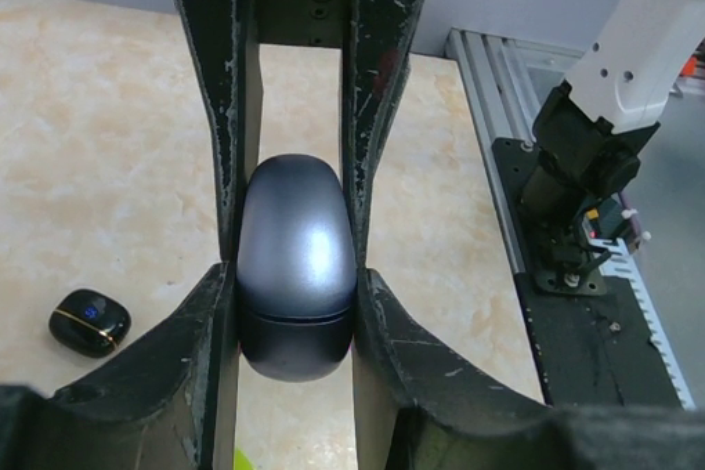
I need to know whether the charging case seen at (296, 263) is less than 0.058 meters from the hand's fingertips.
yep
